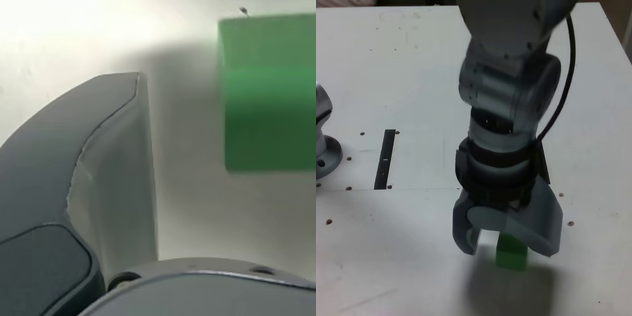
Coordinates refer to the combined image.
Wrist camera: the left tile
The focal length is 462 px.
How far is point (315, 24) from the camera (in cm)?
15.1
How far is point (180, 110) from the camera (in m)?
0.19
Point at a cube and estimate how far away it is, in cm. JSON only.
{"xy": [289, 87], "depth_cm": 13.4}
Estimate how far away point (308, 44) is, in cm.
14.1
